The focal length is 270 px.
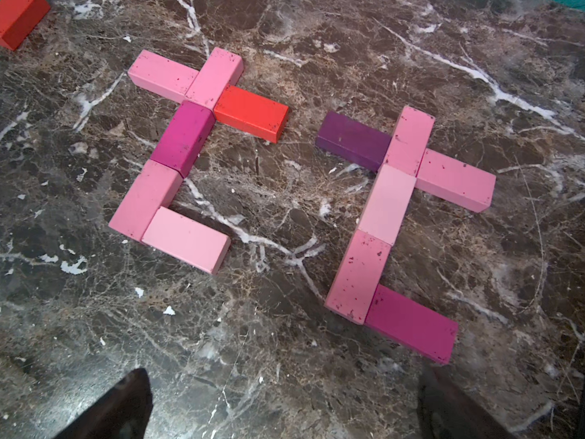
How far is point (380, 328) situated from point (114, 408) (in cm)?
16.5

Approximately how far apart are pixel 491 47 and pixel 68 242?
43.6cm

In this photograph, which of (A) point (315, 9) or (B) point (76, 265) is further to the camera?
(A) point (315, 9)

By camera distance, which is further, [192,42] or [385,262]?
[192,42]

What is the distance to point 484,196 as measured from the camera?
0.224 metres

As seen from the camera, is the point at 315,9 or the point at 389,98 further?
the point at 315,9

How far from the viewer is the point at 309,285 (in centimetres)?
21.0

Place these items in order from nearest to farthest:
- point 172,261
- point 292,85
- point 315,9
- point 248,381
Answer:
point 248,381, point 172,261, point 292,85, point 315,9

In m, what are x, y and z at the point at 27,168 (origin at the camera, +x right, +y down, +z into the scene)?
(-0.232, -0.042, 0.227)

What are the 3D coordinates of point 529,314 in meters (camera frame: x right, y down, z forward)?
(0.182, 0.069, 0.213)

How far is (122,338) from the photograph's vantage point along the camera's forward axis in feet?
0.628

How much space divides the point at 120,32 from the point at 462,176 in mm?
353

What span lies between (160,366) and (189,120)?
0.602ft

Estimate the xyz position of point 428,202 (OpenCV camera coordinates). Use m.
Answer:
(0.116, -0.013, 0.236)

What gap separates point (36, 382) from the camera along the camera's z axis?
0.589 ft

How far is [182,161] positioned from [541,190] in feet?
1.020

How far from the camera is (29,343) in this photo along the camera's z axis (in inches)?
7.34

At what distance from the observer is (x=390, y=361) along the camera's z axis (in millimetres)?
197

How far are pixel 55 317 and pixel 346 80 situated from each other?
0.313 metres

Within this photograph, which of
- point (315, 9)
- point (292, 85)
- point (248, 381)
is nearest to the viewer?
point (248, 381)

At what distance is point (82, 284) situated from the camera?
0.201 meters

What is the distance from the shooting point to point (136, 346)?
0.624ft

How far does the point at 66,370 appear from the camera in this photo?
0.183 metres
